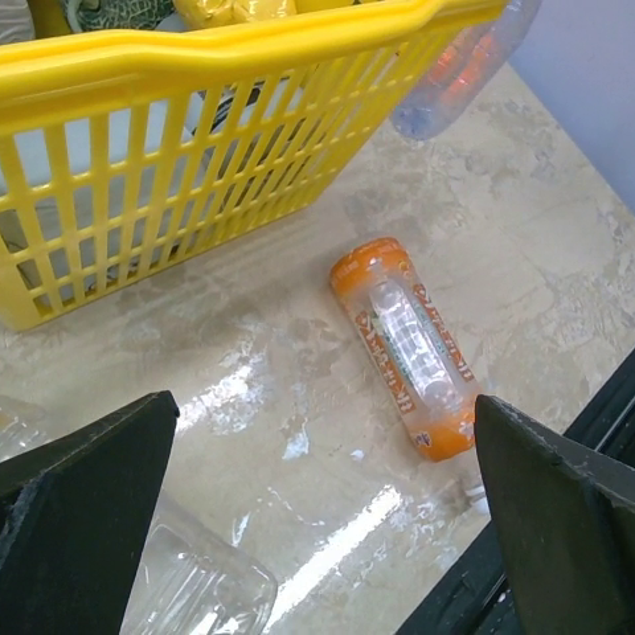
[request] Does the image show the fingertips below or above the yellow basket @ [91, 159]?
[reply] below
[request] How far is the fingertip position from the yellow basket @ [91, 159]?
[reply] ~13.7 centimetres
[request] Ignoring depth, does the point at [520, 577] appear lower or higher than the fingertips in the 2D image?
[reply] lower
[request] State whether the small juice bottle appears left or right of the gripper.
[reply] right
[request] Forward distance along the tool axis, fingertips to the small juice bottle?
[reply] ~14.0 centimetres
